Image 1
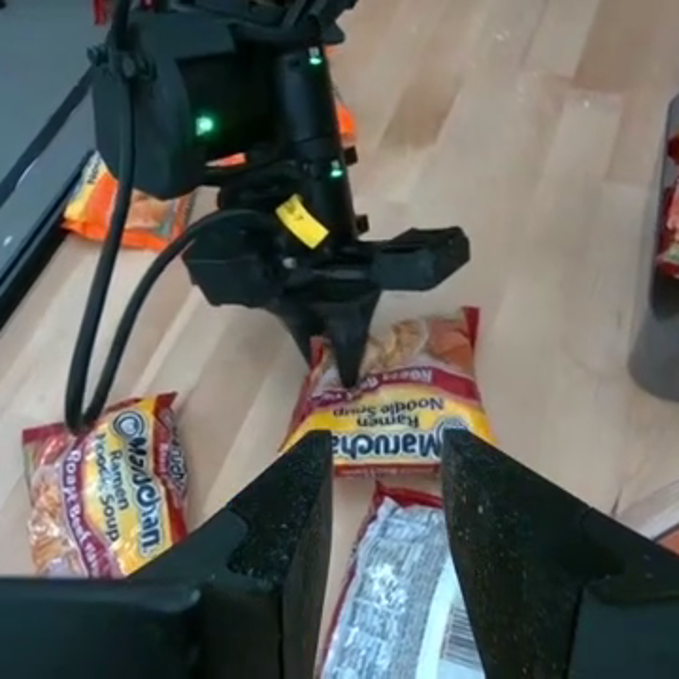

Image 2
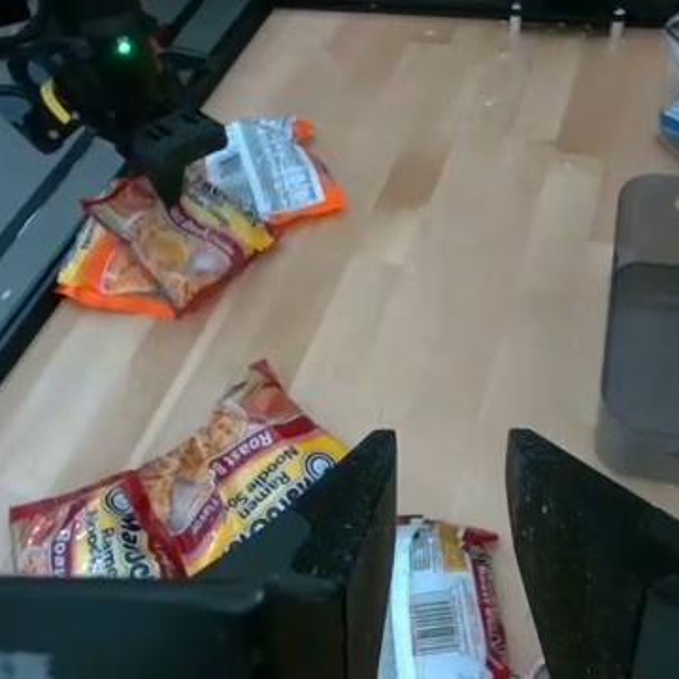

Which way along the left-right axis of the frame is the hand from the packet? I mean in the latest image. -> right
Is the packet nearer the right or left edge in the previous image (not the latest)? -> left
